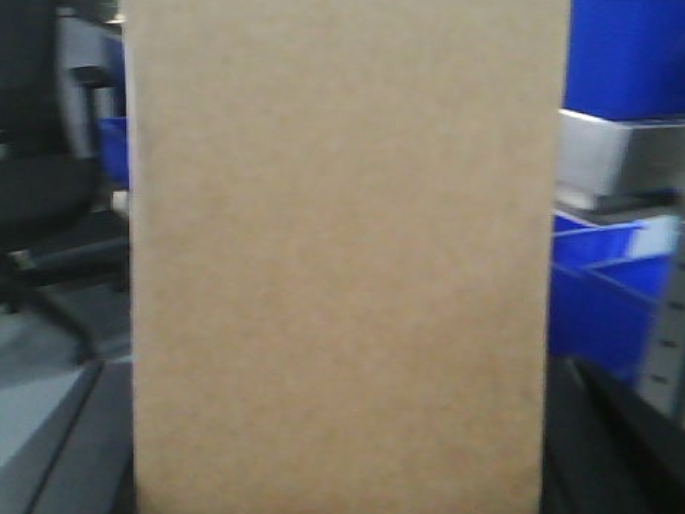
Tell me how far into the scene the surface at (430, 355) sits, measured from the camera. Give it in centimeters.
Answer: 8.0
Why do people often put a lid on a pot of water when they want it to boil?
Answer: A lid traps heat and steam, so the water boils sooner.
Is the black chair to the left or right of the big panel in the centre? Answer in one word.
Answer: Left
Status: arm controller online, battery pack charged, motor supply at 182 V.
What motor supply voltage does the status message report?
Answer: The motor supply is reported at 182 V.
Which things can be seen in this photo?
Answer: There is a plain brown panel in front, a black chair, some blue bins, a silvery grey object, a metal post with holes and dark gripper parts at the bottom.
What's the distance to the point at (341, 219) from the camera position? Give it in centimeters.
Answer: 7.6
How far into the scene is the surface at (378, 244), counting from the camera? Give it in centimeters.
Answer: 7.7
What's the as-the-crow-flies distance from the surface at (309, 70) to the point at (341, 219)? Give it in centimeters.
Answer: 1.6
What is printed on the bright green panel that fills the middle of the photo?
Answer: The panel in the middle is plain brown, not bright green, and nothing is printed on the side in view.
